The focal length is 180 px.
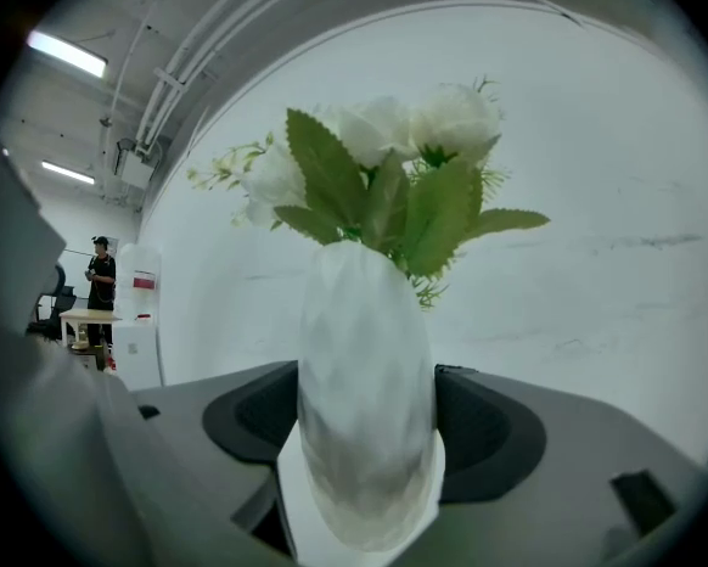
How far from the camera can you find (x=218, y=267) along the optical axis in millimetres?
497

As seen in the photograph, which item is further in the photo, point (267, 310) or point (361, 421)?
point (267, 310)

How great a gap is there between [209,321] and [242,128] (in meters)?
0.83

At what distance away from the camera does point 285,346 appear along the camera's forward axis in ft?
1.11

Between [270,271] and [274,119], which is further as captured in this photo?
[274,119]

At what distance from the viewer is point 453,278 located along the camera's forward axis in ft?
0.74

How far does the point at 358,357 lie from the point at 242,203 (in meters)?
0.59

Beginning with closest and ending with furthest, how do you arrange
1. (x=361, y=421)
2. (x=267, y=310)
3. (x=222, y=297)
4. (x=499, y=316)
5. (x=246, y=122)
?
1. (x=361, y=421)
2. (x=499, y=316)
3. (x=267, y=310)
4. (x=222, y=297)
5. (x=246, y=122)

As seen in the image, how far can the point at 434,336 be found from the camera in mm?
227

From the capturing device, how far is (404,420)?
6.3 cm

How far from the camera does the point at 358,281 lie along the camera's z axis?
0.07 metres

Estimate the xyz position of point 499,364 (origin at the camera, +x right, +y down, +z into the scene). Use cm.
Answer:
(18.3, 10.6, 18.5)

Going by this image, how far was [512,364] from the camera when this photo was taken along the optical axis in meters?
0.18

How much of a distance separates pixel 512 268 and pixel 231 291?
23.14 inches

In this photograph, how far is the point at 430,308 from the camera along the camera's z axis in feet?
0.77

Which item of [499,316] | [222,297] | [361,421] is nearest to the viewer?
[361,421]

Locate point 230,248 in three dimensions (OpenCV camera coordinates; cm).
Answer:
(-35.5, -9.6, 47.3)

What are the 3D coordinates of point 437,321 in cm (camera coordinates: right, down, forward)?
(11.0, 5.2, 22.8)

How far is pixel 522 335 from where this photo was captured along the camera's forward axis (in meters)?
0.18

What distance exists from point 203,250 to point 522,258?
870 mm

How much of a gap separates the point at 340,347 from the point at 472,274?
0.22 meters

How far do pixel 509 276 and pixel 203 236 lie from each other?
0.89 meters

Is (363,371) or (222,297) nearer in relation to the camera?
(363,371)
